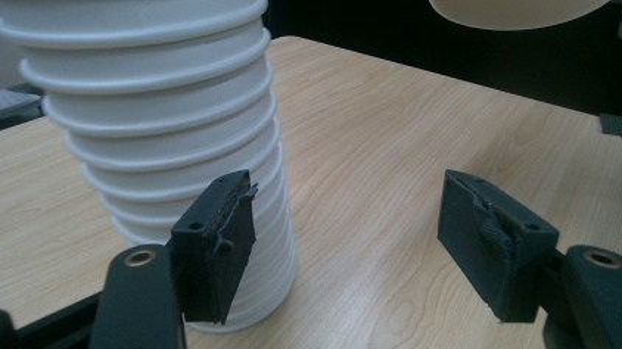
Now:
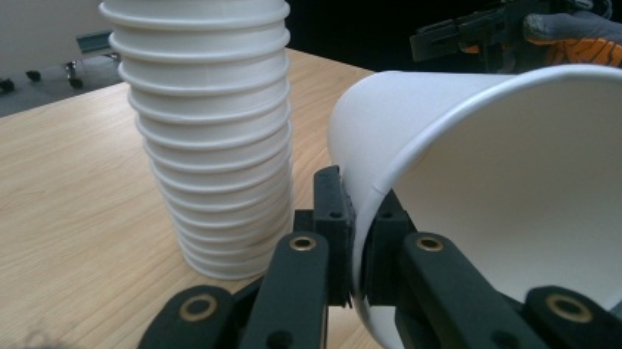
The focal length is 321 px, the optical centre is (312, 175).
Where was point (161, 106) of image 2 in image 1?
[87, 148]
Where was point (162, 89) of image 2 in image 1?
[78, 128]
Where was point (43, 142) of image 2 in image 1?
[52, 151]
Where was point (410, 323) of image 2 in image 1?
on the gripper
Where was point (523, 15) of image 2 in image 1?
out of view
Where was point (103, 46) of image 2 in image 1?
hidden
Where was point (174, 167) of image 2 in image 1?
[120, 218]
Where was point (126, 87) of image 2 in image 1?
hidden
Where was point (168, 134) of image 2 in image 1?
[104, 181]
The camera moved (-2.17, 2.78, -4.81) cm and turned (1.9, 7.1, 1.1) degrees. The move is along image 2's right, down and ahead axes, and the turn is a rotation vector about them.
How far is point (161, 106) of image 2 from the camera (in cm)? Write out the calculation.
In image 1: (87, 148)
Lens distortion: small
With the camera's turn undone = (87, 148) rotated by (-1.9, -7.1, -1.1) degrees = (22, 162)
Disparity in x = 22 − 161 = -139 px
Pixels from centre = 22 − 312 = -290 px
Depth = (focal length × move right − pixels from centre × move ahead) / disparity = (321 × (-2.17) − (-290) × (-4.81)) / (-139) = (-696.57 − 1394.9) / (-139) = -2091.47 / (-139) = 15.0 cm
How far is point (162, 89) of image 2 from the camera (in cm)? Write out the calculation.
In image 1: (78, 128)
Lens distortion: small
With the camera's turn undone = (78, 128) rotated by (-1.9, -7.1, -1.1) degrees = (11, 140)
Disparity in x = 11 − 162 = -151 px
Pixels from centre = 11 − 312 = -301 px
Depth = (focal length × move right − pixels from centre × move ahead) / disparity = (321 × (-2.17) − (-301) × (-4.81)) / (-151) = (-696.57 − 1447.81) / (-151) = -2144.38 / (-151) = 14.2 cm
